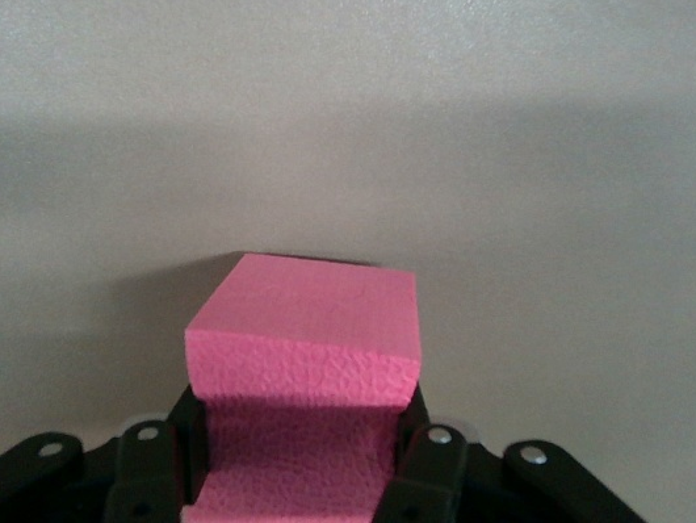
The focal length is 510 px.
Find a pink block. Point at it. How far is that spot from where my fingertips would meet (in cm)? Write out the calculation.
Where the fingertips would meet: pixel (307, 405), depth: about 16.4 cm
Pink block: pixel (304, 346), depth: about 12.2 cm
Forward = object depth - fingertip depth = 12.2 - 16.4 = -4.2 cm
Right of the fingertips: about 0.2 cm
Down from the fingertips: about -3.0 cm
Straight-line distance = sqrt(forward^2 + right^2 + down^2) = sqrt((-4.2)^2 + 0.2^2 + (-3.0)^2) = 5.2 cm
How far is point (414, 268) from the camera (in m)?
0.197
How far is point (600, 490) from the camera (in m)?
0.097
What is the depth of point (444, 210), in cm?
19.3
